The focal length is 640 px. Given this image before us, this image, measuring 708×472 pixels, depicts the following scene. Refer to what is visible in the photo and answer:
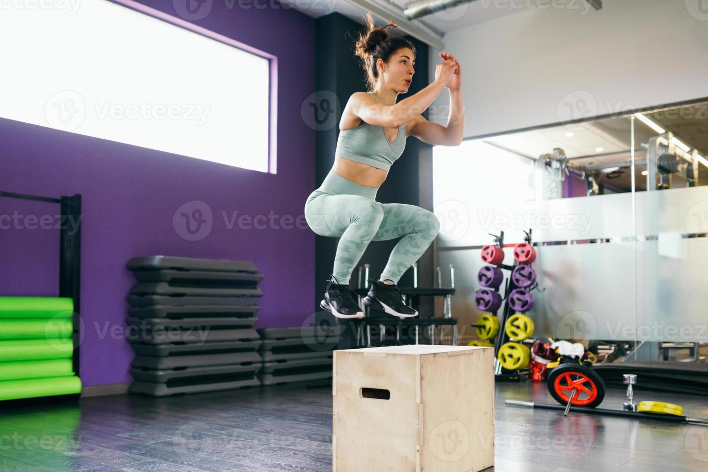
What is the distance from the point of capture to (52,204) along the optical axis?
441cm

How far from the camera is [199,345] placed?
190 inches

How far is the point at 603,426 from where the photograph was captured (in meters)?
3.37

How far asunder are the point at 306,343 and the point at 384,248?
1538mm

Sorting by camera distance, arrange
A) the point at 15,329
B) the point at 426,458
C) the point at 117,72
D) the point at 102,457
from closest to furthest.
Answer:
the point at 426,458 < the point at 102,457 < the point at 15,329 < the point at 117,72

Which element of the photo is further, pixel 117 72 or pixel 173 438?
pixel 117 72

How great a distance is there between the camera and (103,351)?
4645mm

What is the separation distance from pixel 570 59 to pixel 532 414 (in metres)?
4.01

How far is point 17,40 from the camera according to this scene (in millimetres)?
4340

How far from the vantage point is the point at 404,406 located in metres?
2.16

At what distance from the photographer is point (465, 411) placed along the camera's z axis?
2414 millimetres

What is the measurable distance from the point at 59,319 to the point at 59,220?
2.33 feet

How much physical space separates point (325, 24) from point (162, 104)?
2.13 metres

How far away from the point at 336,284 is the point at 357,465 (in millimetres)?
644

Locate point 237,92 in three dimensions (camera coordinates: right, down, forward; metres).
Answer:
(-1.06, -1.31, 5.88)

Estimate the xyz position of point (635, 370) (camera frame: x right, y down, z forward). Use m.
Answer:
(2.10, 1.00, 4.83)

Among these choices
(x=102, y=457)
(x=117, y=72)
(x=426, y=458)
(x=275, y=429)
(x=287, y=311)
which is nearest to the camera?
(x=426, y=458)

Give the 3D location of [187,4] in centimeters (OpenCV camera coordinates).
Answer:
(-138, -192, 534)

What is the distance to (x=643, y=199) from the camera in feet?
19.5

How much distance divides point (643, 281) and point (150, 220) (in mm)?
4360

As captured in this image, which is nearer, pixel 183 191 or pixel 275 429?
pixel 275 429

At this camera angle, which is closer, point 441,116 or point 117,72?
point 117,72

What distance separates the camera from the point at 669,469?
240cm
